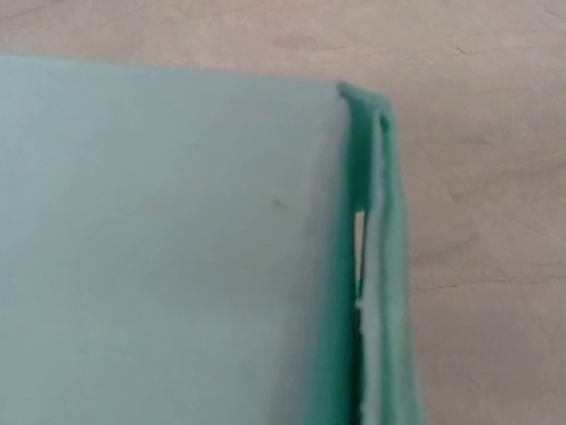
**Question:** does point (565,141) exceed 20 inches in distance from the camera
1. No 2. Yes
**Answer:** 1

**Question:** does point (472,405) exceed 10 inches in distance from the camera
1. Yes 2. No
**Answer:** 2

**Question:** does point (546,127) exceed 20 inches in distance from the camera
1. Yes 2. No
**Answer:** 2

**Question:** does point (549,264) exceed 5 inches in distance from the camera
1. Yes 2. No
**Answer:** 1

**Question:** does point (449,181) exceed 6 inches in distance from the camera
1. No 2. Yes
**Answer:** 2

